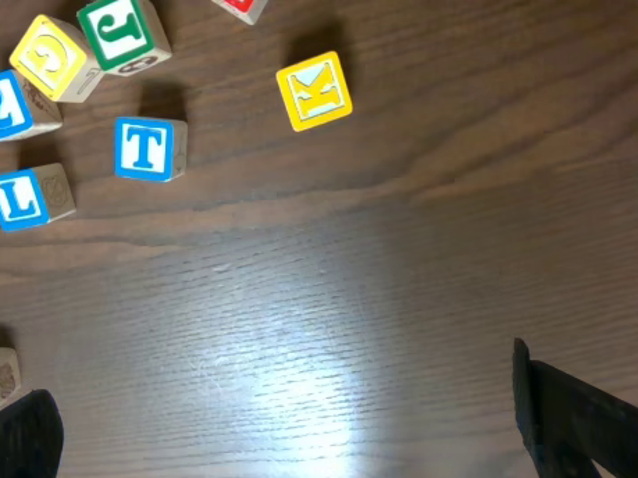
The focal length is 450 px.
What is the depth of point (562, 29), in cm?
22.9
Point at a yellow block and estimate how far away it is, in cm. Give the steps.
Position in the image: (49, 57)
Opposite edges: (25, 34), (74, 77)
Apparent span = √((74 − 25)² + (77 − 34)²) = 65 px
Physical span ≈ 3.1 cm
Distance from the camera = focal length × physical span / apparent span = 450 × 3.1 / 65 = 21.5 cm
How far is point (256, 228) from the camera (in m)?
0.27
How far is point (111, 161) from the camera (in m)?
0.27
